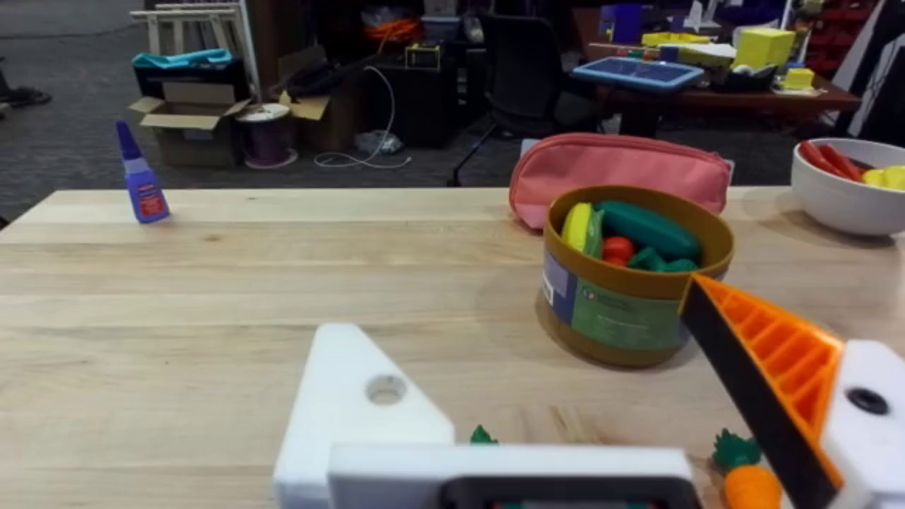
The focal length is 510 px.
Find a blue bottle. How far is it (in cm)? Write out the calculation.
Location: (142, 178)
Edge pixels: (121, 121), (155, 221)
Apparent size = sqrt((155 - 121)^2 + (221 - 121)^2) = 106 px
Physical size: about 11.4 cm
Depth = focal length * physical size / apparent size = 510 * 11.4 / 106 = 54.8 cm
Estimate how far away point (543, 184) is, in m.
0.564
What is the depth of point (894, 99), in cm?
191.8
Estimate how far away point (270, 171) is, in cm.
287.1
